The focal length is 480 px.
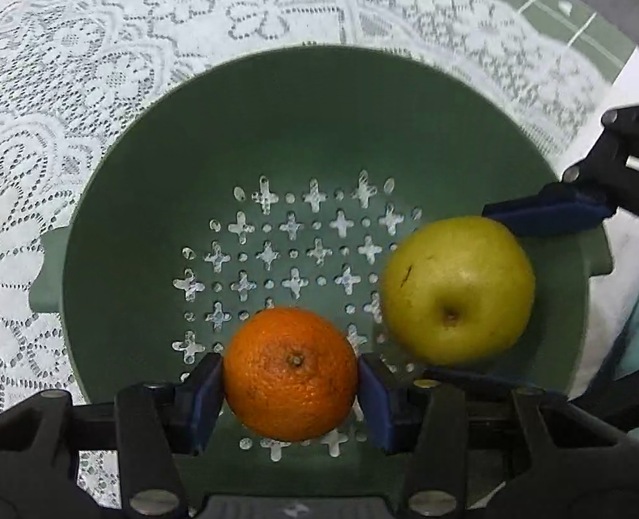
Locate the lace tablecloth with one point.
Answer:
(101, 20)

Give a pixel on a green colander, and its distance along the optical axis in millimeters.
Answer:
[293,113], 221 millimeters

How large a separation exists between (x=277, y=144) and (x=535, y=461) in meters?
0.198

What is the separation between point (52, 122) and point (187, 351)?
7.57 inches

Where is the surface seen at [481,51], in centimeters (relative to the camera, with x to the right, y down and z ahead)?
(12.2, -15.3, 31.2)

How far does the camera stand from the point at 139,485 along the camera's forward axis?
6.2cm

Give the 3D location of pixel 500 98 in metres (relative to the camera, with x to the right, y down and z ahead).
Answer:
(0.125, -0.109, 0.295)

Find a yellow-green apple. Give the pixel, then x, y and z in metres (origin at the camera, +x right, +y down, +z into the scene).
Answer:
[458, 289], at (0.048, 0.010, 0.157)

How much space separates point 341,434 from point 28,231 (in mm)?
215

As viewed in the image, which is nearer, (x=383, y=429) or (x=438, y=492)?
(x=438, y=492)

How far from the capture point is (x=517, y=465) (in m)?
0.078

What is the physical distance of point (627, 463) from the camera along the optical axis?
6.0 cm

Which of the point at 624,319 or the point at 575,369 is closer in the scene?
the point at 575,369

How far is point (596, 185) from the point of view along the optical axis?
0.142m

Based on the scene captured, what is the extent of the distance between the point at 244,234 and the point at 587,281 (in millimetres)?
171

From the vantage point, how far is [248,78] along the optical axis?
0.653 ft

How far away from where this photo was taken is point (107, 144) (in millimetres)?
273

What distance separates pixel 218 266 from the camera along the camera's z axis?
246mm

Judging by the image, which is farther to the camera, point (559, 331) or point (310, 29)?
point (310, 29)

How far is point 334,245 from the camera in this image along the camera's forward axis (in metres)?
0.252
